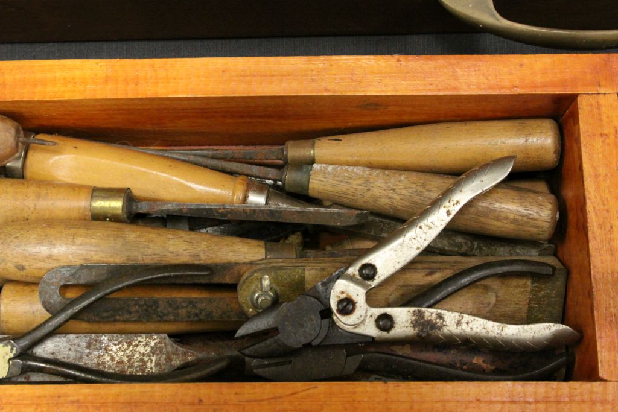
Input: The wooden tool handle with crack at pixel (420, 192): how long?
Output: 13.4 cm.
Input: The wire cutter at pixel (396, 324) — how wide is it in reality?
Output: 4.6 cm.
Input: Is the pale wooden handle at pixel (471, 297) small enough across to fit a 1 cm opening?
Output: No.
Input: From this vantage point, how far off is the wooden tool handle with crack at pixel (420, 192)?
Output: 43.8 cm.
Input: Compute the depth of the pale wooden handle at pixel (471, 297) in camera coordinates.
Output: 42.7 cm.
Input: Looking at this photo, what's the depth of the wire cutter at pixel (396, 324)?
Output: 40.9 cm.
